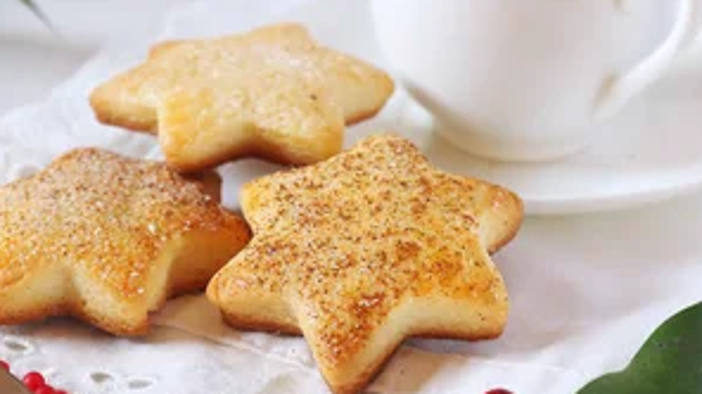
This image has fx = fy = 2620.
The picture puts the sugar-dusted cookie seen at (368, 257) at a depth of 53.1 cm.
